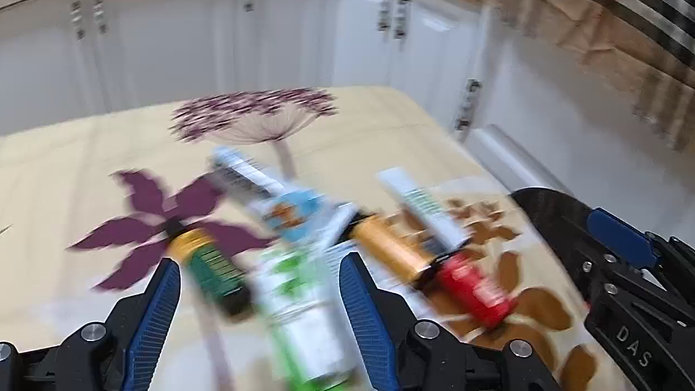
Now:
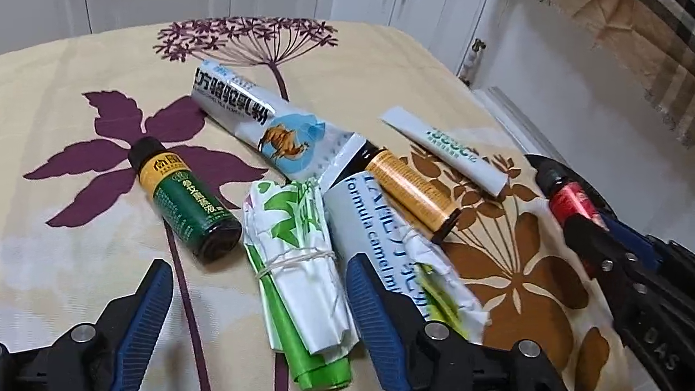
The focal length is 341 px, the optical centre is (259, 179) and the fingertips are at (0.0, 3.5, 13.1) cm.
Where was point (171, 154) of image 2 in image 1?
[199, 229]
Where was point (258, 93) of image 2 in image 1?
[263, 175]
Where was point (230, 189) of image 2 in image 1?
[244, 257]
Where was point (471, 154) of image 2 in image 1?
[451, 208]
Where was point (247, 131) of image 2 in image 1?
[255, 208]
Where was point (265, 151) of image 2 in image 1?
[270, 224]
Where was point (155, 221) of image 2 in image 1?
[185, 285]
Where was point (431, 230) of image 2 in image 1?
[413, 278]
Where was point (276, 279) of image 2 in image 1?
[284, 325]
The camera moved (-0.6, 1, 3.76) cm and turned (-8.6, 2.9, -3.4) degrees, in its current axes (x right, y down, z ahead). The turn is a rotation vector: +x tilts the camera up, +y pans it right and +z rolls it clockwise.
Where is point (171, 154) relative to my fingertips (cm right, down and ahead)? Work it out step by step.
Same point in image 1: (199, 229)
Lens distortion: too large to triangulate
Depth by eye ≈ 15.7 cm
Right of the camera = (x − centre x) × depth ÷ focal length = (171 − 259) × 15.7 ÷ 341 = -4.1 cm
Down from the camera = (y − centre y) × depth ÷ focal length = (154 − 179) × 15.7 ÷ 341 = -1.2 cm
From the fingertips = (right, down, depth) − fingertips = (-4.1, -1.2, 15.7) − (0.0, 3.5, 13.1) = (-4.1, -4.7, 2.6) cm
Between the fingers? no
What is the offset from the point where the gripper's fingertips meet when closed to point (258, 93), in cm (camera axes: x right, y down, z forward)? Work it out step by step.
Same point in image 1: (263, 175)
Lens distortion: small
With the camera's turn undone = (263, 175) rotated by (8.6, -2.9, 3.4) degrees = (247, 123)
Shift in y = 123 − 93 = 30 px
Pixels from centre = 123 − 179 = -56 px
Depth = (focal length × move down − pixels from centre × move ahead) ÷ shift = (341 × 1 − (-56) × 3.76) ÷ 30 = (341 − (-210.56)) ÷ 30 = 551.56 ÷ 30 = 18.4 cm
Right of the camera = (x − centre x) × depth ÷ focal length = (258 − 259) × 18.4 ÷ 341 = -0.1 cm
Down from the camera = (y − centre y) × depth ÷ focal length = (93 − 179) × 18.4 ÷ 341 = -4.6 cm
From the fingertips = (right, down, depth) − fingertips = (-0.1, -4.6, 18.4) − (0.0, 3.5, 13.1) = (-0.1, -8.1, 5.3) cm
Between the fingers? no
